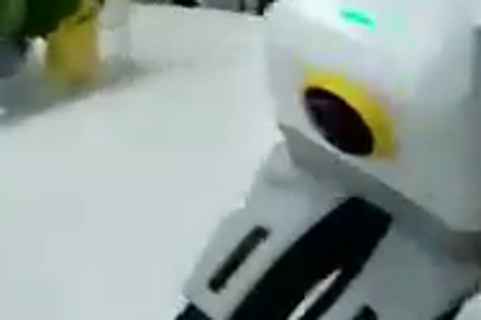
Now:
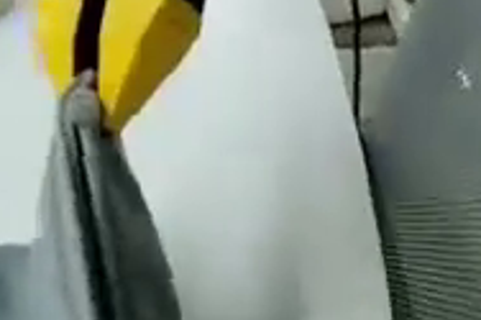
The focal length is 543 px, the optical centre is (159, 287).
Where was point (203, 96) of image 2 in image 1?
hidden
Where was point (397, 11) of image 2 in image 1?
out of view
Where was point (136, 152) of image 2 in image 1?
hidden
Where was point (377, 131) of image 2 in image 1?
out of view
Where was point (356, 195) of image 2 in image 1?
out of view
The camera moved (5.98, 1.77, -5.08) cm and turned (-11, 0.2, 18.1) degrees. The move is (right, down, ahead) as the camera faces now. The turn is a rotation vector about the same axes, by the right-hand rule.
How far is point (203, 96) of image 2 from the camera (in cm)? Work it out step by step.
Same point in image 1: hidden, so can't triangulate
Depth by eye ≈ 36.7 cm
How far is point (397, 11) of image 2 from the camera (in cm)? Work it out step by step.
Same point in image 1: out of view, so can't triangulate
Depth by eye ≈ 92.8 cm
